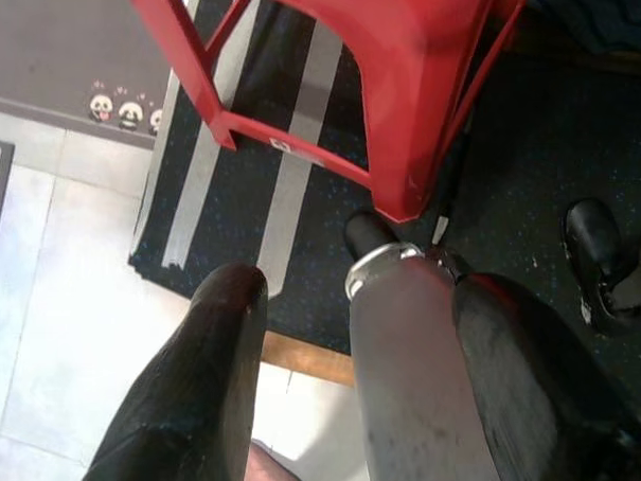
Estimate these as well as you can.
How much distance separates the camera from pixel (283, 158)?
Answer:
0.643 meters
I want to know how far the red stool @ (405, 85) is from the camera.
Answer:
0.270 meters
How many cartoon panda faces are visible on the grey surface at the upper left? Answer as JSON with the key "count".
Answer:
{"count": 3}
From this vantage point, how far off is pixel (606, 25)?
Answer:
0.547 meters
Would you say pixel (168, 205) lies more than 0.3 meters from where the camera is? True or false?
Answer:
true
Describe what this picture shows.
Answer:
Dark gripper fingers and a long grey object point toward a red plastic stool standing on a dark speckled surface with grey stripes, beside a pale tiled floor.
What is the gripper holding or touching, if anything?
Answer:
A long grey object with a silvery ring near its end appears to rest against the right finger.
